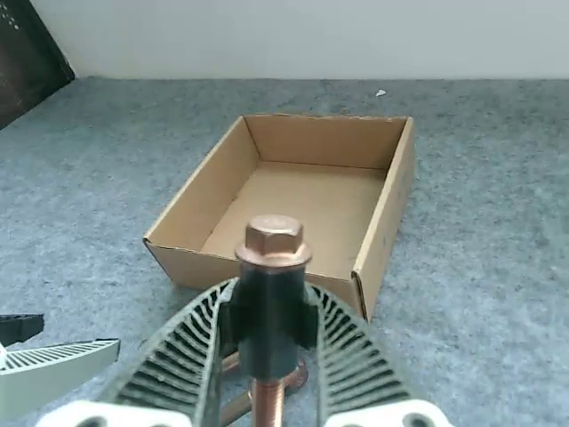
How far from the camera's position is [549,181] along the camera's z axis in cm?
29.4

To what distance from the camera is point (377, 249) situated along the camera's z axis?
237 mm

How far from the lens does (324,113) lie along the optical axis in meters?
0.433

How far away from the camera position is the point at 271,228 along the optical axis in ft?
0.350

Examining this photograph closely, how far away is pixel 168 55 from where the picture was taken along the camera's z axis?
571 mm

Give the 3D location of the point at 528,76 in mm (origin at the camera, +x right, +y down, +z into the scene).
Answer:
(228, -135, 393)

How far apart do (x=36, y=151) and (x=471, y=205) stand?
21.03 inches

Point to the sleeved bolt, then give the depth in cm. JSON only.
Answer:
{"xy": [273, 238], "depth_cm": 10.6}

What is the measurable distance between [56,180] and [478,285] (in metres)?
0.451

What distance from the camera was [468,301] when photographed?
0.243 m

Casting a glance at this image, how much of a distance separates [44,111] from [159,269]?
466 mm

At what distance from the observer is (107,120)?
55.0cm

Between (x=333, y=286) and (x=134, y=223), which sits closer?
(x=333, y=286)

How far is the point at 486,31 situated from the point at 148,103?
423mm

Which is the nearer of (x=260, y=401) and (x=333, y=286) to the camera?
(x=260, y=401)

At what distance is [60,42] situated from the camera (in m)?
0.650

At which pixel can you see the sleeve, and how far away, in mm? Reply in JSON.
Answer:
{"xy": [268, 325], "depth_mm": 113}

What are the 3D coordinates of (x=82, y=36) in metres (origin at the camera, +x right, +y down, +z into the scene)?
(-0.328, -0.273, 0.620)

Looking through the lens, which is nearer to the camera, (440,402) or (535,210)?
(440,402)
